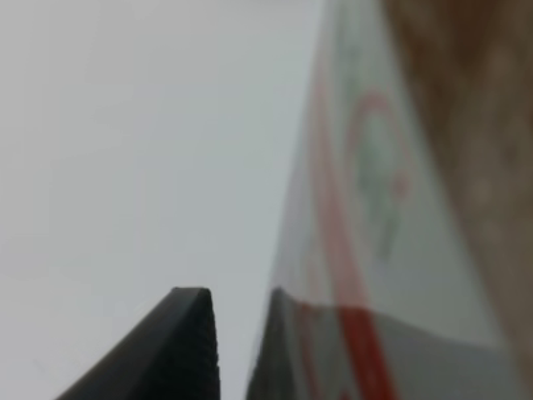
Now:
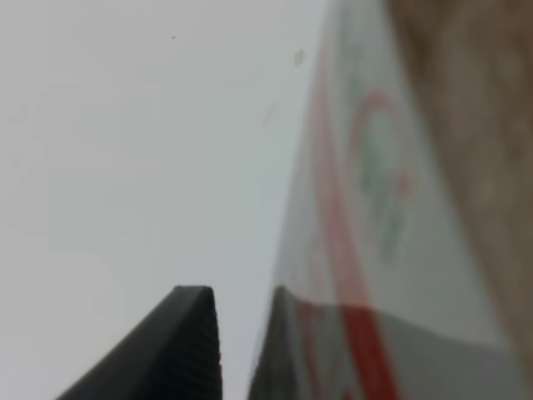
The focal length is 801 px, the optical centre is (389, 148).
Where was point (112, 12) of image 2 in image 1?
[170, 47]
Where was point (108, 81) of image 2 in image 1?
[165, 114]
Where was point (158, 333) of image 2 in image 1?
on the gripper
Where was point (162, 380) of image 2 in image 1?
on the gripper
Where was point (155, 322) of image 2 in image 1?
on the gripper
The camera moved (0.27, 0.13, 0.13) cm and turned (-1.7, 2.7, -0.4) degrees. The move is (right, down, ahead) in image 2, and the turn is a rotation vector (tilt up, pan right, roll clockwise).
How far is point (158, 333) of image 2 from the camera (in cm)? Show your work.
Match in image 1: it moves with the camera, so can't triangulate
Depth by eye ≈ 10.5 cm
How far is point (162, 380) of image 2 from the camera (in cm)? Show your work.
Match in image 1: it moves with the camera, so can't triangulate
Depth by eye ≈ 10.5 cm
